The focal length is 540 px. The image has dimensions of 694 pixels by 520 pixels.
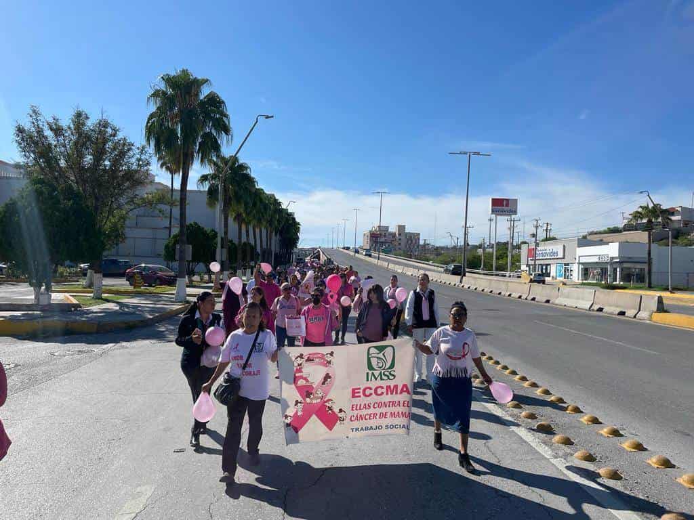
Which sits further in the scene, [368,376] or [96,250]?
[96,250]

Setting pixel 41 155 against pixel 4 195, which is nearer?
pixel 41 155

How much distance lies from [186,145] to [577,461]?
74.0 feet

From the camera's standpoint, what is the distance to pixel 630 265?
5984 centimetres

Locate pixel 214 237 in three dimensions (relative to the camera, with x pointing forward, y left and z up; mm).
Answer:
(42875, 10529, 1804)

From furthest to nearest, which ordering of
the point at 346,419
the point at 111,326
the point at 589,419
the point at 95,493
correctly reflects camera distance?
the point at 111,326 → the point at 589,419 → the point at 346,419 → the point at 95,493

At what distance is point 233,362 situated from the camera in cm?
480

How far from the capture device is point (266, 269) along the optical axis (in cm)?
1321

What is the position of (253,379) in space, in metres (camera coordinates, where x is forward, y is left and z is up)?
(4.80, 0.83, -1.07)

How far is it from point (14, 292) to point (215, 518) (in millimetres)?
27653

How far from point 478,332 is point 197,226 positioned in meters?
30.2

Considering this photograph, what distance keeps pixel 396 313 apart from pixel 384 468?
4.10m

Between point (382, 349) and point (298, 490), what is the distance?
1.67 meters

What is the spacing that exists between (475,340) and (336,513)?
2226mm

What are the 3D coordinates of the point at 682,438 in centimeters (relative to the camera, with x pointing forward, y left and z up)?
(612, -381, -202)

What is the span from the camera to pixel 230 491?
14.6ft

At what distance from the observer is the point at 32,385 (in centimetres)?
831

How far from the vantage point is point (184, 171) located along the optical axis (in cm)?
2491

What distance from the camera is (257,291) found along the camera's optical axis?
8031mm

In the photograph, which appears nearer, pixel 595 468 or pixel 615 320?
pixel 595 468

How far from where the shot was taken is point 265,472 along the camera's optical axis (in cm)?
493

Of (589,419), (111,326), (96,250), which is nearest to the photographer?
(589,419)

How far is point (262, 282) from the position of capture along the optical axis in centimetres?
1030
